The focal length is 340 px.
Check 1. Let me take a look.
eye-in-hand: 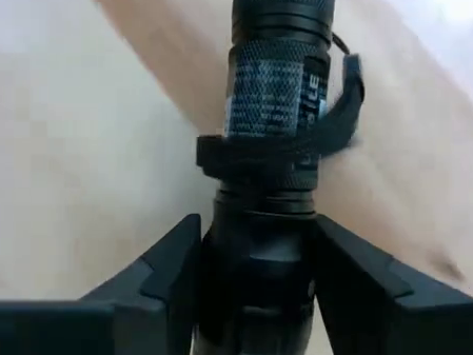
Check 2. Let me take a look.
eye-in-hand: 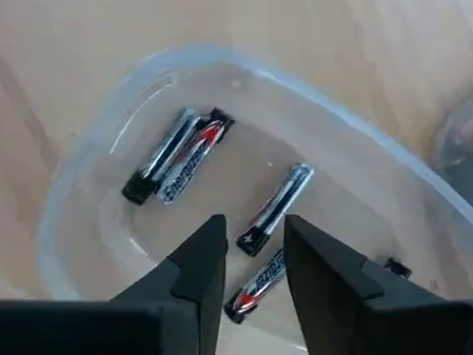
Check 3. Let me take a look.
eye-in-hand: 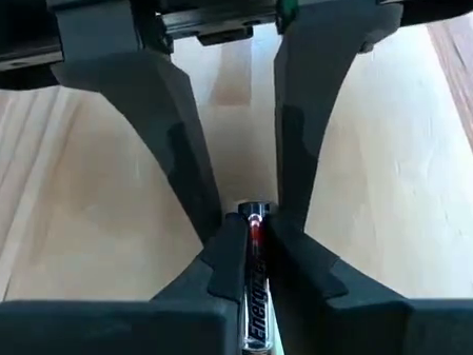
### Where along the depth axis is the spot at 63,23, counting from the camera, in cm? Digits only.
9.1

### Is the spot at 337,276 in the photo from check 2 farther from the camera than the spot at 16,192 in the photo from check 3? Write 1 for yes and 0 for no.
0

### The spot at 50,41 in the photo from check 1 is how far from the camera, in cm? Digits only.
13.7

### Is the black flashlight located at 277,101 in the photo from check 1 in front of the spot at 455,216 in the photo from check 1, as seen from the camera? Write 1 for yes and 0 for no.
1

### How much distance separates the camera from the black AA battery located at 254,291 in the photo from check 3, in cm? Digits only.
10.0

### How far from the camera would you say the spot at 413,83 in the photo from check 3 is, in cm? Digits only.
15.9

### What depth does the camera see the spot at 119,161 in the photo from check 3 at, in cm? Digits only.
14.8

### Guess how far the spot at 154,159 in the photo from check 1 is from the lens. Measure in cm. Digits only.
13.5

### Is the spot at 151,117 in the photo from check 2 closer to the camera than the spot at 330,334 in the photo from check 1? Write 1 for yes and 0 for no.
0

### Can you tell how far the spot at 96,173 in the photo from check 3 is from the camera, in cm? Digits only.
14.6

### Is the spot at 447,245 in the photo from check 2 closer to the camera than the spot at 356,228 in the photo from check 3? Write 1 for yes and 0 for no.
0

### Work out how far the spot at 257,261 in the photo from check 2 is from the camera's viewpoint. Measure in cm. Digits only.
14.6

